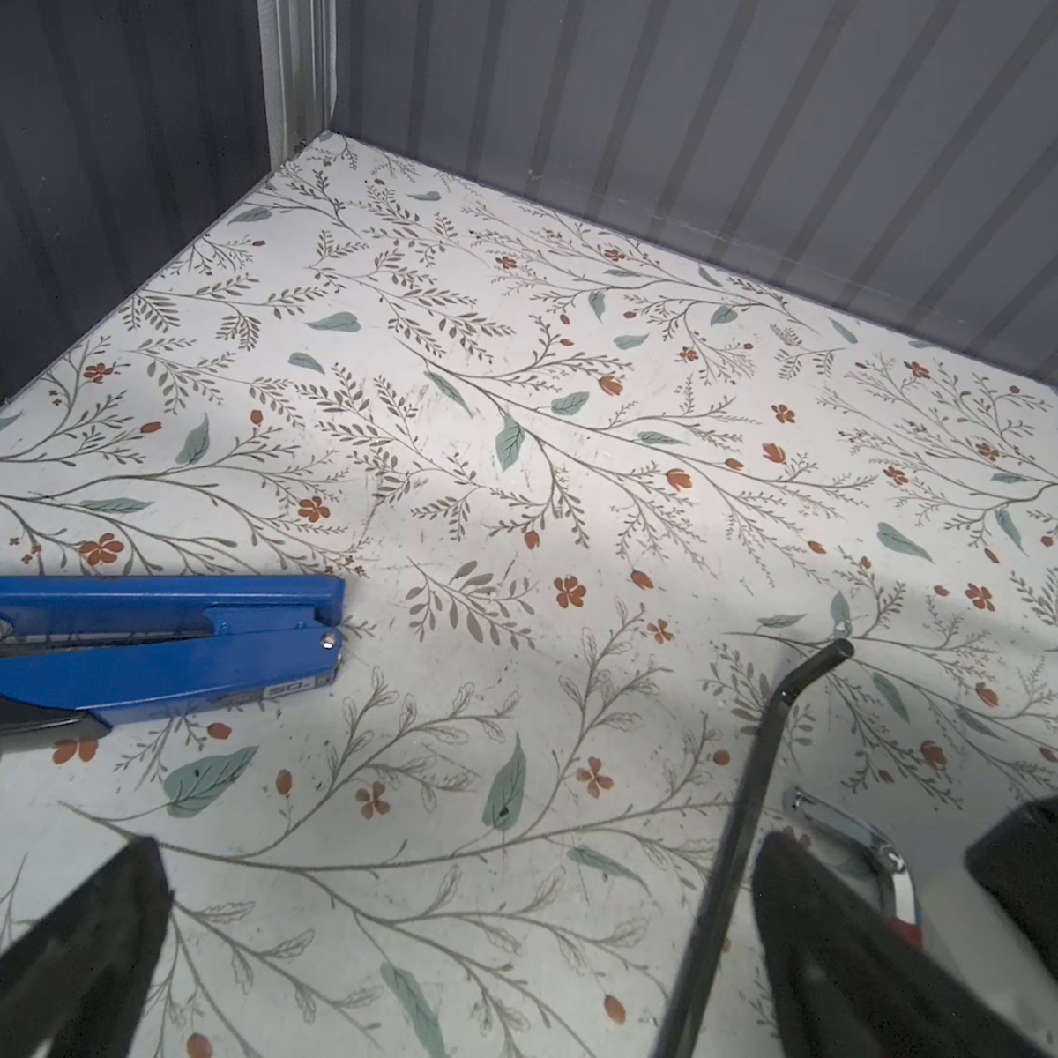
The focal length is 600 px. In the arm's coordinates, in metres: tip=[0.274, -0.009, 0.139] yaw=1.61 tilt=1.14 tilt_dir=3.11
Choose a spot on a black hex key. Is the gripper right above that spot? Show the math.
Black hex key: pixel (745, 826)
Going straight down, the gripper lands at: (392, 954)
Error right in the image: about 0.135 m
Error up in the image: about 0.039 m
Image right, in the arm's axes = (cos(yaw), sin(yaw)) = (cos(1.61), sin(1.61)) = (-0.039, 0.999)
Image up, in the arm's axes = (-sin(yaw), cos(yaw)) = (-0.999, -0.039)
Move = error right * image right + error up * image up = 0.135 * (-0.039, 0.999) + 0.039 * (-0.999, -0.039) = (-0.044, 0.133) m
New position = tip + move = (0.274, -0.009) + (-0.044, 0.133) = (0.230, 0.124) m
Distance to move = sqrt((-0.044)^2 + 0.133^2) = 0.140 m
Lined up (within 0.02 m)? 0.140 >= 0.02, so no
